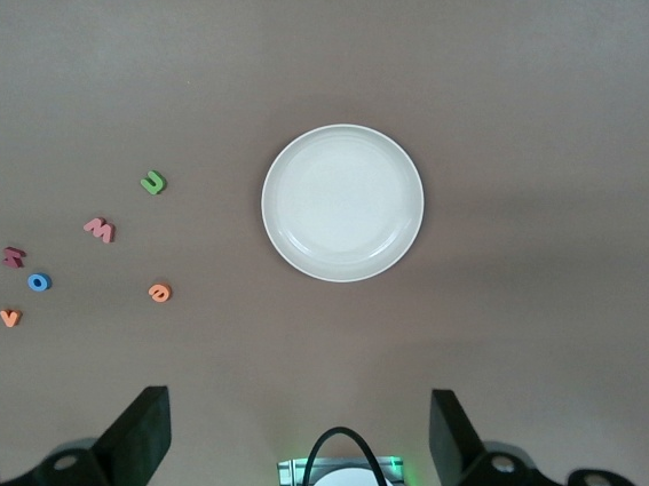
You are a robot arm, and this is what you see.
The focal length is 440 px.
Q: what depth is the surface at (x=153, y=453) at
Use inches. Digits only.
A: 5.4
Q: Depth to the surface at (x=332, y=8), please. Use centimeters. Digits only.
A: 49.5
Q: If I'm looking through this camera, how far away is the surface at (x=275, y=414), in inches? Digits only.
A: 26.4
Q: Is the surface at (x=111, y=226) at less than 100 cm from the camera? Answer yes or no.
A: Yes
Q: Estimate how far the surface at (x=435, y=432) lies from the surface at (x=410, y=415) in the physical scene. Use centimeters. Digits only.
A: 57.0
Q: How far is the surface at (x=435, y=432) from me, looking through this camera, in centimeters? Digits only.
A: 14.1
